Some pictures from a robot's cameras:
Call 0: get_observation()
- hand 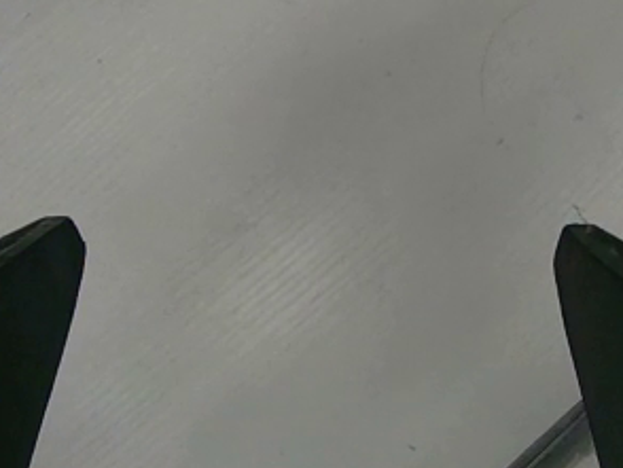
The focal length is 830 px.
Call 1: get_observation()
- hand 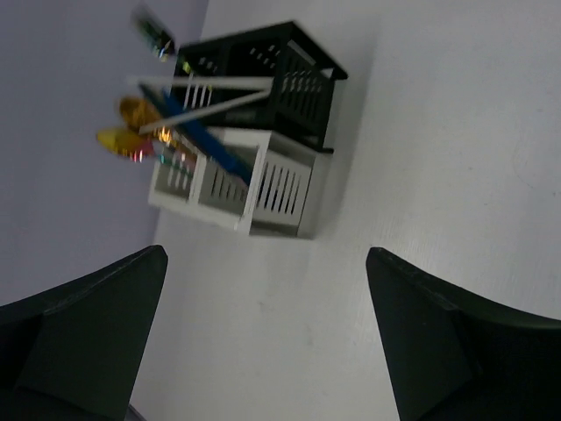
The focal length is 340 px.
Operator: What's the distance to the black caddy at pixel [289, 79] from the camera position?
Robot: 35.0 centimetres
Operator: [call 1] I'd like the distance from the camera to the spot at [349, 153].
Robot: 43.5 centimetres
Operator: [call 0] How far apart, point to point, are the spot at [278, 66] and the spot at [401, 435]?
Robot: 16.1 centimetres
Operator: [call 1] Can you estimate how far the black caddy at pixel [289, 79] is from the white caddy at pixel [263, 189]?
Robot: 11.6 centimetres
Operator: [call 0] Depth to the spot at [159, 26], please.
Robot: 27.6 centimetres
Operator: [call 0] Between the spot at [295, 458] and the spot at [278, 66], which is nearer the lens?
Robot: the spot at [278, 66]
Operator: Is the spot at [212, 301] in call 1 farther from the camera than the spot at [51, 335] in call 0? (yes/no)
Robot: yes
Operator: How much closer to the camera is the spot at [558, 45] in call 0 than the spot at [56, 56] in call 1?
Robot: 17.3 centimetres
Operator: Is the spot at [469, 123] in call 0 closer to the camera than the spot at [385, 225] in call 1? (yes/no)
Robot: yes
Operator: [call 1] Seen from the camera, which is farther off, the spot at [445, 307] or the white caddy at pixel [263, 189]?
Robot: the white caddy at pixel [263, 189]
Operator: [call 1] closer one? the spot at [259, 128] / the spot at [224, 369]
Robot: the spot at [259, 128]
